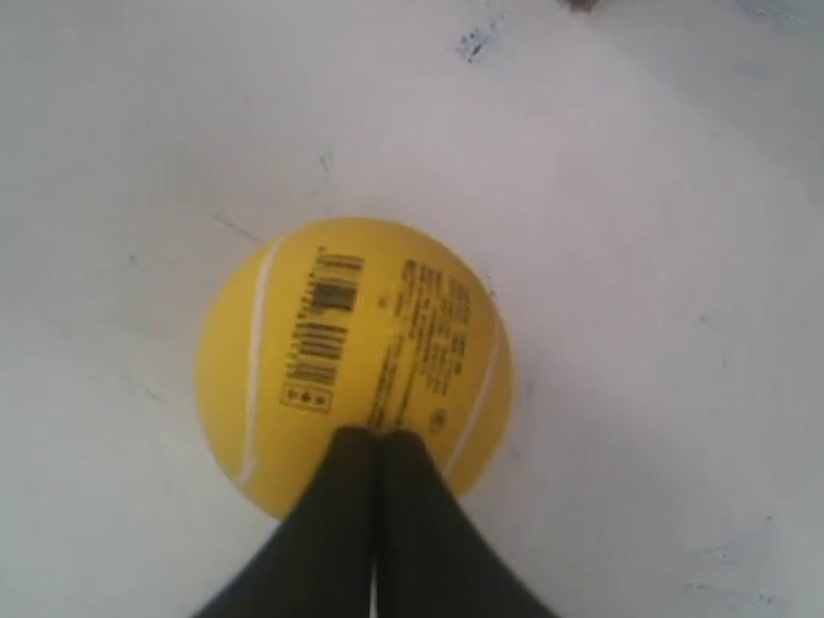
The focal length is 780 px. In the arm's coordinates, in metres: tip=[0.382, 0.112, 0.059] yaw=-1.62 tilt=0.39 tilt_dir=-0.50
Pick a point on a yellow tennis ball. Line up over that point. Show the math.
Yellow tennis ball: at (352, 322)
Spot straight below the gripper: (328, 429)
Error right in the picture ≈ -0.002 m
Error up in the picture ≈ 0.026 m
Picture right, in the arm's axes = (cos(yaw), sin(yaw)) = (cos(-1.62), sin(-1.62)) = (-0.049, -0.999)
Picture up, in the arm's axes = (-sin(yaw), cos(yaw)) = (0.999, -0.049)
Move = error right × picture right + error up × picture up = -0.002 × (-0.049, -0.999) + 0.026 × (0.999, -0.049) = (0.026, 0.001) m
Goal = tip + move = (0.382, 0.112) + (0.026, 0.001) = (0.408, 0.113) m
Distance to move = √(0.026² + 0.001²) = 0.026 m
Lined up before moving (within 0.02 m)? 0.026 ≥ 0.02, so no
